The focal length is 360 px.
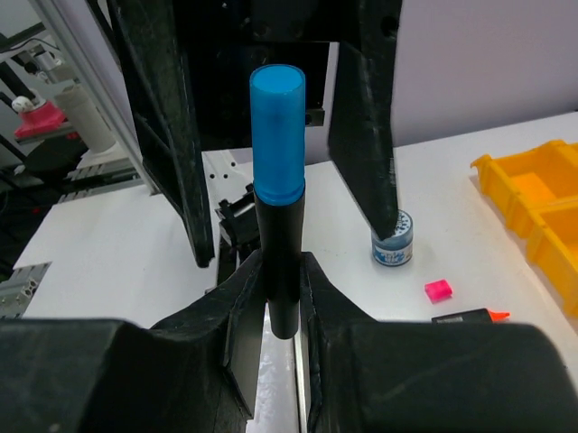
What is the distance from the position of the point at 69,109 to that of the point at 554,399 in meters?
1.197

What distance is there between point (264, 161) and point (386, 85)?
0.217ft

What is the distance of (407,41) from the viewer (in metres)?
0.683

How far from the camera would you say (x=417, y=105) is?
0.776m

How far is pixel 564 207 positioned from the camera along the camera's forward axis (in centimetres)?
49.0

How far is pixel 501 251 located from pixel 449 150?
28.0cm

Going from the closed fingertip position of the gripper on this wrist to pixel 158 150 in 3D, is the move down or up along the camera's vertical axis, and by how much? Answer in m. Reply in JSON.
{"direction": "up", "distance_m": 0.047}

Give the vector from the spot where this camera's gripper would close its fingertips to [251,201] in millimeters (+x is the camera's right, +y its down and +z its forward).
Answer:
(-62, -38, 383)

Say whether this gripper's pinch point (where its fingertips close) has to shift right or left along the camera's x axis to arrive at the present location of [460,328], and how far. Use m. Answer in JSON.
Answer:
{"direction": "right", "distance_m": 0.021}

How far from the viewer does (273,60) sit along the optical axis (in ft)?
0.539

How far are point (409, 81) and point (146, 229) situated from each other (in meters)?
0.639

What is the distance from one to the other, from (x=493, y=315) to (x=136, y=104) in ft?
1.640

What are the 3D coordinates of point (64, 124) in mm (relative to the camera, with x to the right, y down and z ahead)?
(-825, -316, 1245)

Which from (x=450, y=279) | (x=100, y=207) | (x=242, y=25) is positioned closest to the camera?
(x=242, y=25)

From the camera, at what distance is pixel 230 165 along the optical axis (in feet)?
1.704

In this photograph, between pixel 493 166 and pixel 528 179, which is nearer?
pixel 493 166

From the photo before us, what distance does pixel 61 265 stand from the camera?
0.732 meters

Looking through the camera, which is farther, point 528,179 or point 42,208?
point 42,208

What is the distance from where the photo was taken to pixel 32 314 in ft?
2.134

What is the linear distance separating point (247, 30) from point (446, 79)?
2.332ft

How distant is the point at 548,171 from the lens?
610 millimetres

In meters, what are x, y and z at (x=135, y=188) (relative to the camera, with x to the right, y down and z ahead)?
(-0.403, -0.065, 0.884)

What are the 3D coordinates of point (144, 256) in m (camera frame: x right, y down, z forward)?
(-0.303, 0.085, 0.700)

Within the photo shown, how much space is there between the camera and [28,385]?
1.19 inches

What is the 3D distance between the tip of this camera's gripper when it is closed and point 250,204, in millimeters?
389

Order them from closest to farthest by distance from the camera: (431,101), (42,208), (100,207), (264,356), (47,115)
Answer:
1. (264,356)
2. (431,101)
3. (100,207)
4. (47,115)
5. (42,208)

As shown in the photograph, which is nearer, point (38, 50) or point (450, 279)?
point (450, 279)
